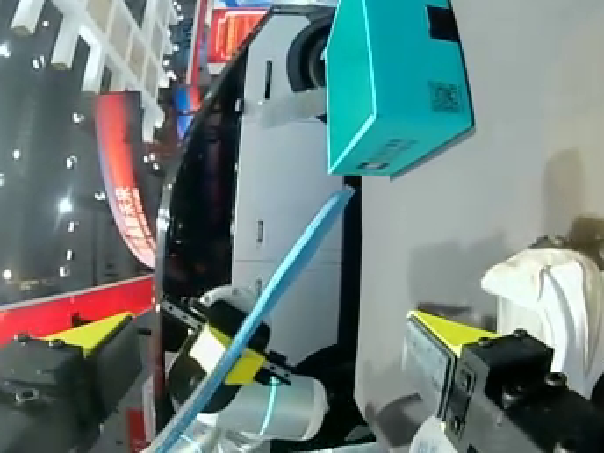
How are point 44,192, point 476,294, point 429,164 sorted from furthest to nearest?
point 44,192, point 429,164, point 476,294

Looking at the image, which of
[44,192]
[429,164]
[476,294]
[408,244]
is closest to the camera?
[476,294]

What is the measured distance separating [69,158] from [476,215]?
723.2 centimetres

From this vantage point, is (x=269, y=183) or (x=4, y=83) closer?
(x=269, y=183)

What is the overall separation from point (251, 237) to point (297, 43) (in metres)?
1.61

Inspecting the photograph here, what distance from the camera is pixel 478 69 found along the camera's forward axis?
1.352ft

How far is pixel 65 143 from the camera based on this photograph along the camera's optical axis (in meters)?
5.79

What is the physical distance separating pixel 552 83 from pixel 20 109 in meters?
6.74

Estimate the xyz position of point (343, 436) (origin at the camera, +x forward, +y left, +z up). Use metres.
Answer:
(2.708, -0.365, -1.729)

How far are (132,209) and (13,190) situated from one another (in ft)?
7.47

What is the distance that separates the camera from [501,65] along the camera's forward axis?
36.0 centimetres

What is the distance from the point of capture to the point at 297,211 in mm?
2738

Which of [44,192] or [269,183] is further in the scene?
[44,192]

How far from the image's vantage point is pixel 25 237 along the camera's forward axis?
5.08 meters

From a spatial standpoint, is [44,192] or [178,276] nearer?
[178,276]

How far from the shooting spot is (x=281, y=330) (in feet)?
8.87

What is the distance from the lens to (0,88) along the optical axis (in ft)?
13.53

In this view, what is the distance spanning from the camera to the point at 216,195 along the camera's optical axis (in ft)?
8.95

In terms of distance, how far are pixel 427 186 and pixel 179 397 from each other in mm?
494

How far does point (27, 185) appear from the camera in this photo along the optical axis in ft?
16.46

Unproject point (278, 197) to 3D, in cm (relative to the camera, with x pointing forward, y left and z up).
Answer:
(271.9, 17.3, 21.2)

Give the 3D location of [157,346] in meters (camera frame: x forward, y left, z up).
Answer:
(2.681, 1.115, -0.973)

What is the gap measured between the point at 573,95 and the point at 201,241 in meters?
2.67
